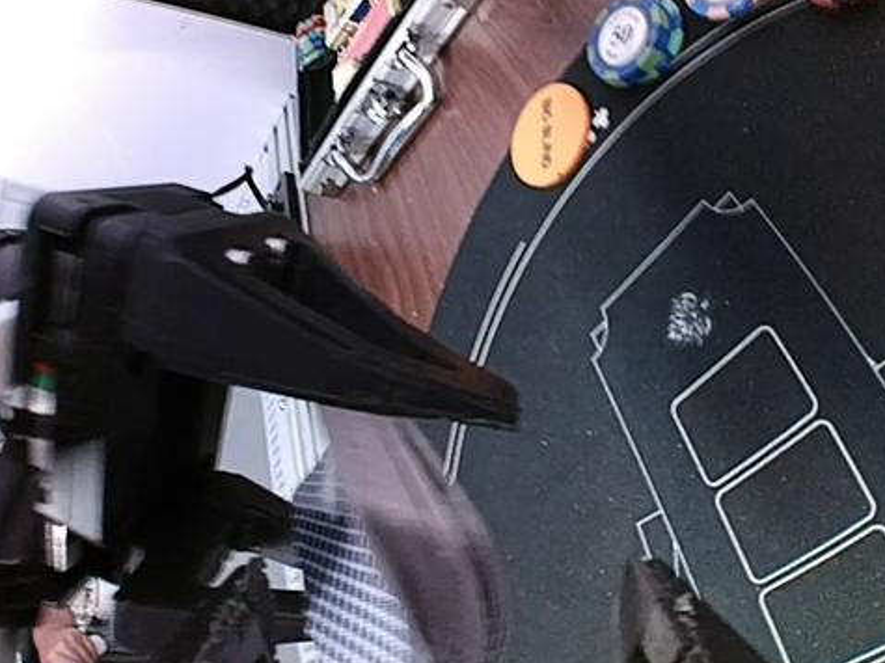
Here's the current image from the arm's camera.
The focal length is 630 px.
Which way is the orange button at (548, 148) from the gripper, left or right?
right

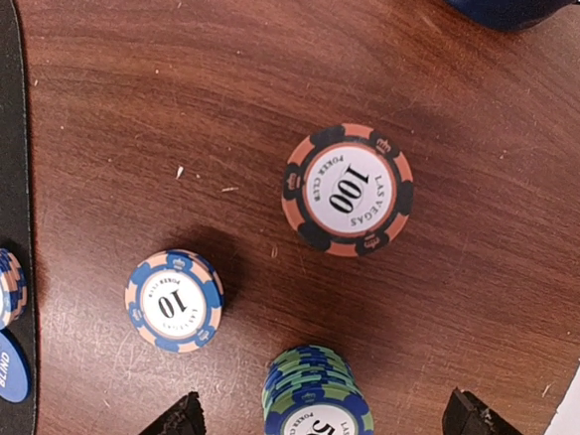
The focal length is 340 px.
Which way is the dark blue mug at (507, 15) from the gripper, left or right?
right

